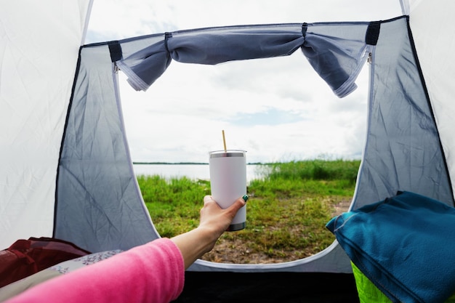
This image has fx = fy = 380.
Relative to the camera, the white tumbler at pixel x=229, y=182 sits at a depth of 823 mm.
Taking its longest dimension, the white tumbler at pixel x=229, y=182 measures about 175 mm.
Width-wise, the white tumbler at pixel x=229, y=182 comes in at 79 mm.
